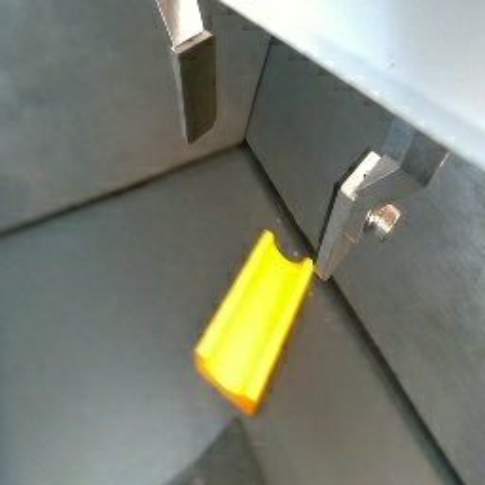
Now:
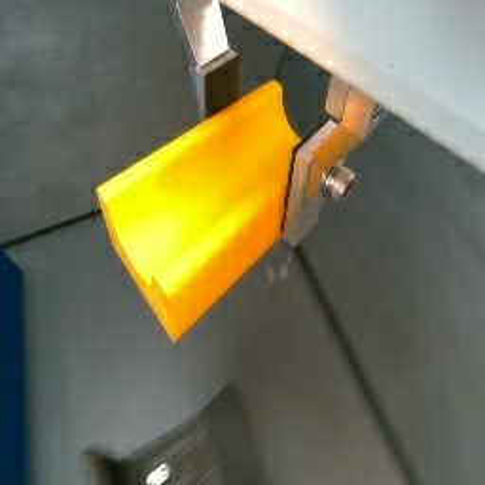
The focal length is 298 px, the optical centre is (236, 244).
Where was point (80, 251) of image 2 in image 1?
[32, 262]
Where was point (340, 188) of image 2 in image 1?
moved
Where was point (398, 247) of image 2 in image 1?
[435, 225]
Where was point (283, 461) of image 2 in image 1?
out of view
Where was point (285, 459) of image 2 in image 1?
out of view
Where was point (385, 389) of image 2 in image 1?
[435, 408]
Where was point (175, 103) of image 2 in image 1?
[151, 80]
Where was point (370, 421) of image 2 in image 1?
[418, 454]
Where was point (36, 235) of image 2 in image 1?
out of view
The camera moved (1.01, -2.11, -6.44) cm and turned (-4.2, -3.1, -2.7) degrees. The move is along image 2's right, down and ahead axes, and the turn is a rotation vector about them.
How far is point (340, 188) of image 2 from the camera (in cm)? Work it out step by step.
In image 1: it moved, so can't triangulate
Depth ≈ 10.6 cm
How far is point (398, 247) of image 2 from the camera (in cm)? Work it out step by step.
In image 1: (435, 225)
Lens distortion: small
Without the rotation = (435, 225) rotated by (4.2, 3.1, 2.7) degrees = (462, 212)
Disparity in x = 462 - 398 = 64 px
Pixels from centre = 462 - 236 = 226 px
Depth = (focal length * move right - pixels from centre * move ahead) / disparity = (298 * 1.01 - 226 * (-6.44)) / 64 = (300.98 - (-1455.44)) / 64 = 1756.42 / 64 = 27.4 cm
